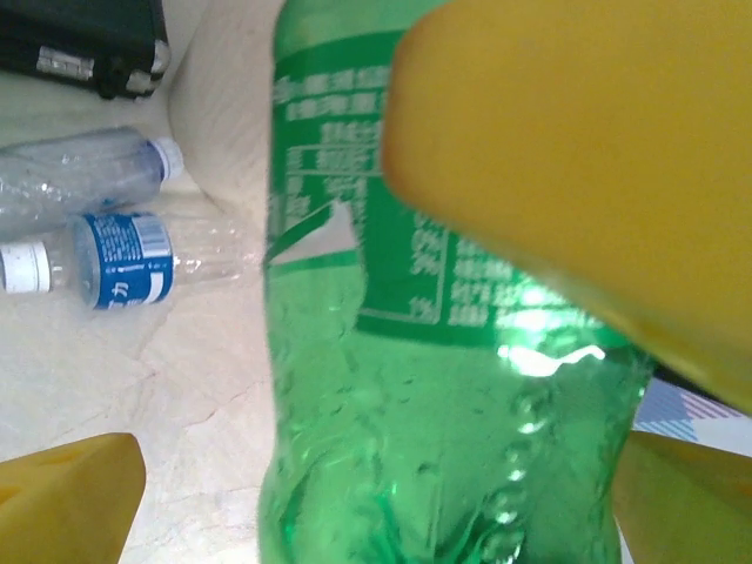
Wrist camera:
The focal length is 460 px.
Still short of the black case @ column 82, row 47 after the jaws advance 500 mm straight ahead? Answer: No.
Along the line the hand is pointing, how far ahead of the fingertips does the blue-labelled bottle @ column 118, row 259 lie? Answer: Looks like 19.1 cm.
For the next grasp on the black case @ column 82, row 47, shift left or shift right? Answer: Hmm, left.
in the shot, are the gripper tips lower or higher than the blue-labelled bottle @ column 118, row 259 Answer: In the shot, the gripper tips appear lower than the blue-labelled bottle @ column 118, row 259.
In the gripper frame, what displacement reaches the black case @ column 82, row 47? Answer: The hand-frame displacement from the fingertips to the black case @ column 82, row 47 is 19.4 cm to the left, 8.0 cm up and 27.9 cm forward.
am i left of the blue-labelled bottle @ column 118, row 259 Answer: No.
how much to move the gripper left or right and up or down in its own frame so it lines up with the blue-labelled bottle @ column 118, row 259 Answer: You'd move 15.4 cm to the left and 3.7 cm down.
